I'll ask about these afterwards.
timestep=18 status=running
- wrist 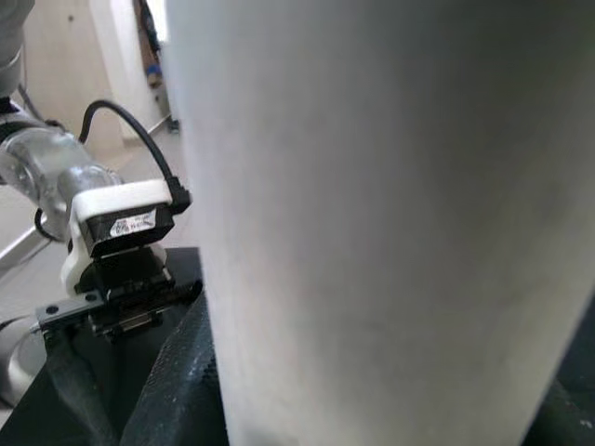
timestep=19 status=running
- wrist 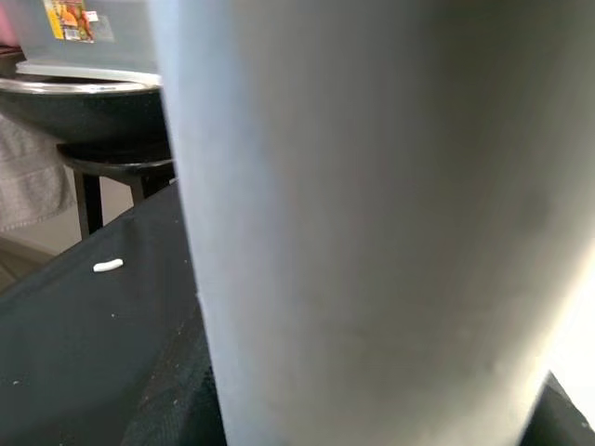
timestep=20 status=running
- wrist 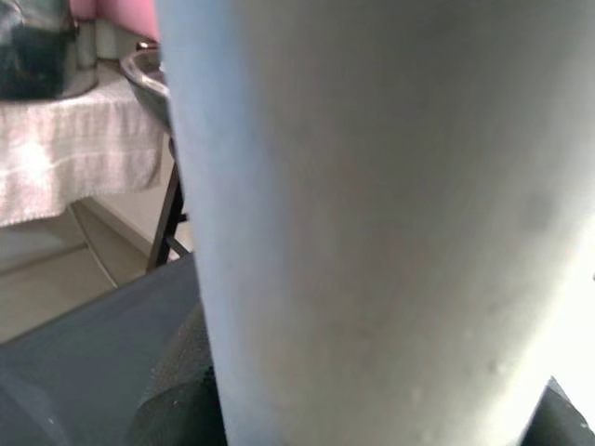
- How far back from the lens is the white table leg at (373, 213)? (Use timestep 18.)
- 1.9 inches
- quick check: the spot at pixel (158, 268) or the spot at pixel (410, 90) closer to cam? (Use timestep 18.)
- The spot at pixel (410, 90)
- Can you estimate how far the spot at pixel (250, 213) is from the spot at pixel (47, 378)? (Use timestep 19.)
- 8.3 inches
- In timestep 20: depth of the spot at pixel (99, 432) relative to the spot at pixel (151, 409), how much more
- 5.7 inches
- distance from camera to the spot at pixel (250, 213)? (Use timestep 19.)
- 2.1 inches
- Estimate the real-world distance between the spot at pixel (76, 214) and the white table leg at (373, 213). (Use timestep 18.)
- 7.0 inches
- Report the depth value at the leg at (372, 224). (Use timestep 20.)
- 1.9 inches
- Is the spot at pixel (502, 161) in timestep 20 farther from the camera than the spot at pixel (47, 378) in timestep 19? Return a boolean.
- False
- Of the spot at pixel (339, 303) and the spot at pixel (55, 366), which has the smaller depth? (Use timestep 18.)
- The spot at pixel (339, 303)
